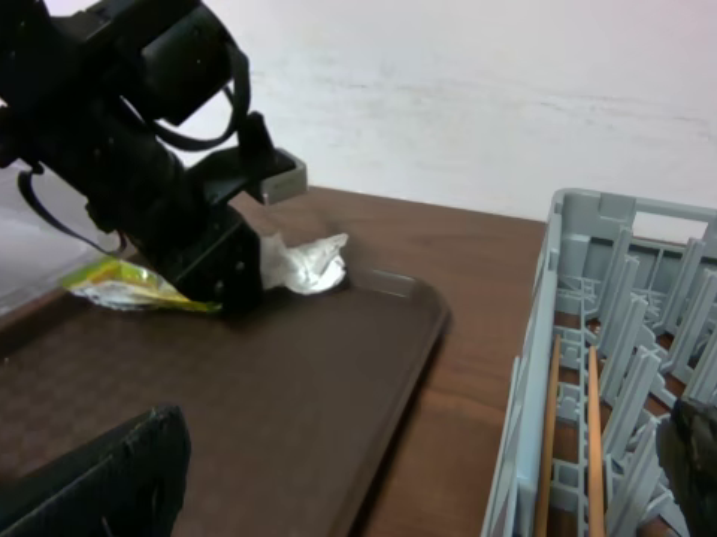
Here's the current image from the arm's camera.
1. what sideways move puts the gripper in line with the brown serving tray seen at (x=290, y=381)?
I'd say 3.5 inches to the left.
2. How much farther forward along the gripper's axis is the brown serving tray seen at (x=290, y=381) than the fingertips?
The brown serving tray seen at (x=290, y=381): 8.0 inches.
